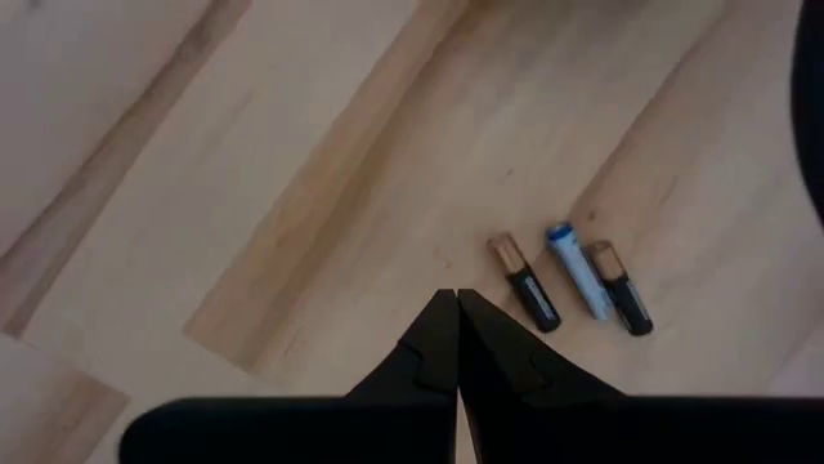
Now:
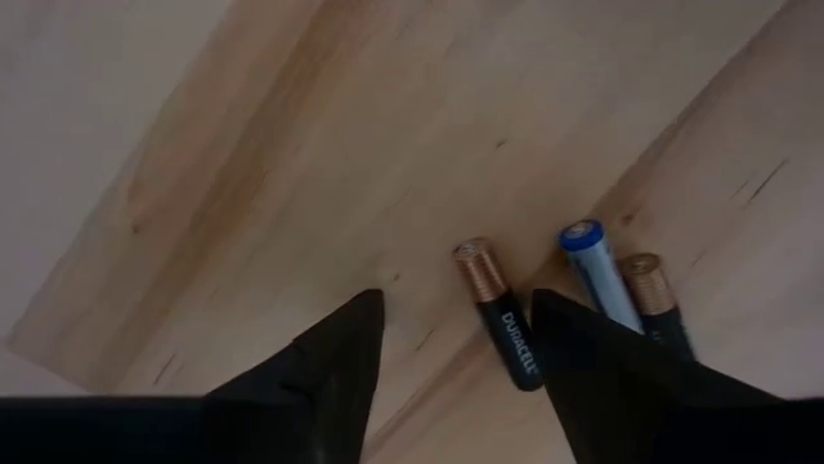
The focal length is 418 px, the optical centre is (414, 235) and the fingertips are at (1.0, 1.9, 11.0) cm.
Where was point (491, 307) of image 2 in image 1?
[516, 278]
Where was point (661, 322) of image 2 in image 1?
[616, 283]
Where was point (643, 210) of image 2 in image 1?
[596, 213]
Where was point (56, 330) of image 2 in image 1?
[219, 319]
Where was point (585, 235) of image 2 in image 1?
[560, 230]
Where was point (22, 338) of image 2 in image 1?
[196, 327]
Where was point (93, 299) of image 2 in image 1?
[246, 294]
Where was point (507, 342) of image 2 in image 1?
[530, 297]
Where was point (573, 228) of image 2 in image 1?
[553, 227]
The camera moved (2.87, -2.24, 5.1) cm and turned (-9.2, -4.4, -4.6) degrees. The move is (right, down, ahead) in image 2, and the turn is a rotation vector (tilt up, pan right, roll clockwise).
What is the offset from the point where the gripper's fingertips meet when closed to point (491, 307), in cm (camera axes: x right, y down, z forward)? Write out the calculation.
In image 1: (516, 278)
Lens distortion: small
Without the rotation = (516, 278) rotated by (9.2, 4.4, 4.6) degrees = (549, 220)
Disparity in y = 220 − 307 = -87 px
Pixels from centre = 220 − 235 = -15 px
Depth = (focal length × move down − pixels from centre × move ahead) ÷ disparity = (418 × (-2.24) − (-15) × 5.1) ÷ (-87) = (-936.32 − (-76.5)) ÷ (-87) = -859.82 ÷ (-87) = 9.9 cm
Right of the camera = (x − centre x) × depth ÷ focal length = (491 − 414) × 9.9 ÷ 418 = 1.8 cm
Down from the camera = (y − centre y) × depth ÷ focal length = (307 − 235) × 9.9 ÷ 418 = 1.7 cm
Offset = (right, down, depth) − fingertips = (1.8, 1.7, 9.9) − (1.0, 1.9, 11.0) = (0.8, -0.2, -1.1) cm
Would the fingertips close on that exact spot? yes
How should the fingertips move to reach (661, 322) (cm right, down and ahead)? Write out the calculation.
In image 1: (616, 283)
Lens distortion: small
Without the rotation = (616, 283) rotated by (9.2, 4.4, 4.6) degrees = (653, 234)
Disparity in y = 234 − 322 = -88 px
Pixels from centre = 234 − 235 = -1 px
Depth = (focal length × move down − pixels from centre × move ahead) ÷ disparity = (418 × (-2.24) − (-1) × 5.1) ÷ (-88) = (-936.32 − (-5.1)) ÷ (-88) = -931.22 ÷ (-88) = 10.6 cm
Right of the camera = (x − centre x) × depth ÷ focal length = (661 − 414) × 10.6 ÷ 418 = 6.3 cm
Down from the camera = (y − centre y) × depth ÷ focal length = (322 − 235) × 10.6 ÷ 418 = 2.2 cm
Offset = (right, down, depth) − fingertips = (6.3, 2.2, 10.6) − (1.0, 1.9, 11.0) = (5.3, 0.3, -0.4) cm
Would the fingertips close on that exact spot? no
